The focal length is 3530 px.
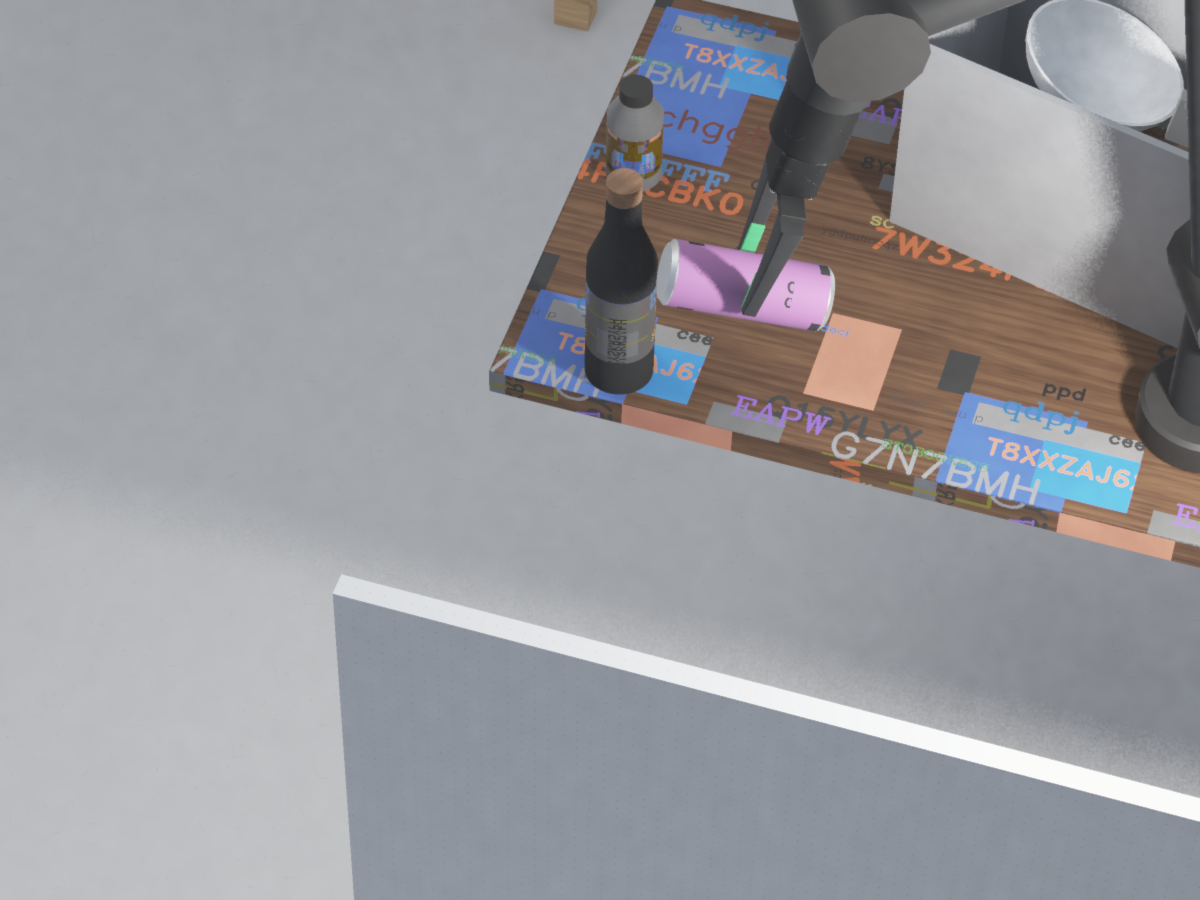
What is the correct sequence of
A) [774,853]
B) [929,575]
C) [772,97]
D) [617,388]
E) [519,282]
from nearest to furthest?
[774,853] < [617,388] < [772,97] < [929,575] < [519,282]

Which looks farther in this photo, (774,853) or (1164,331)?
(1164,331)

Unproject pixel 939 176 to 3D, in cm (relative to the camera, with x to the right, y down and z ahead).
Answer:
(29.8, -24.0, 310.1)

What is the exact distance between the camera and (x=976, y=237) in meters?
3.13

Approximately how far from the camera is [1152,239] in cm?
300.9

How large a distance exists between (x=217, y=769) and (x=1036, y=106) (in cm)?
132.0

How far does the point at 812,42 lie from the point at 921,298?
59.4 centimetres

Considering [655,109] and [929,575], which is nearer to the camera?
[655,109]

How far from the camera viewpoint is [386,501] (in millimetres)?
4074

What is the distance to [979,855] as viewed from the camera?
9.031 ft

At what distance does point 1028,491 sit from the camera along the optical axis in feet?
9.76

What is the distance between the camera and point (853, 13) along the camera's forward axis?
2.54 m

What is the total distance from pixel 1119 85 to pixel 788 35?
369mm

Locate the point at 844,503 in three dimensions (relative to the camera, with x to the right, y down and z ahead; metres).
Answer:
(0.283, 0.062, 4.083)

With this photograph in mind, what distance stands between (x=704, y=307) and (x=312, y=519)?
136.0 centimetres

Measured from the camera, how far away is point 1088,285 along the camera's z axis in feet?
10.14

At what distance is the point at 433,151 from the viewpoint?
14.573 ft
